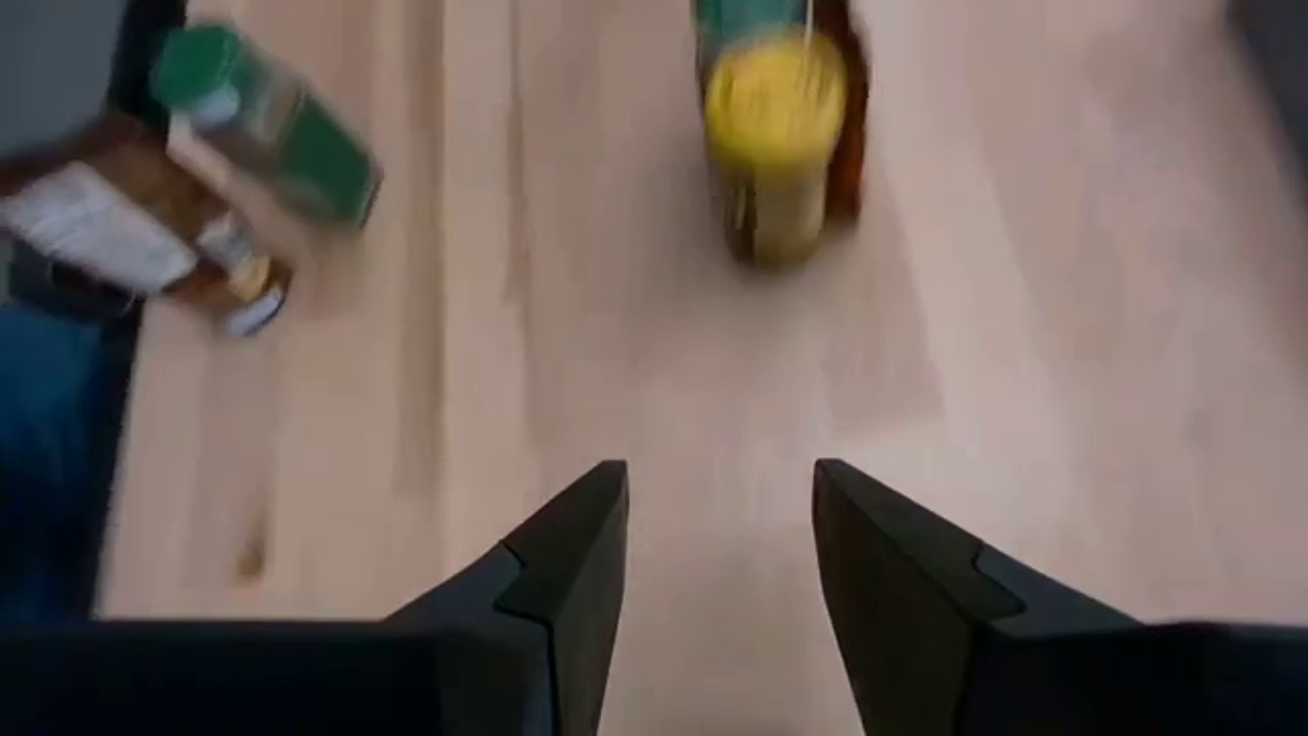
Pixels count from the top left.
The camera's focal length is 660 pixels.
[INFO] breadth of the green-lidded jar @ (x=252, y=109) (centimeters): 5.0
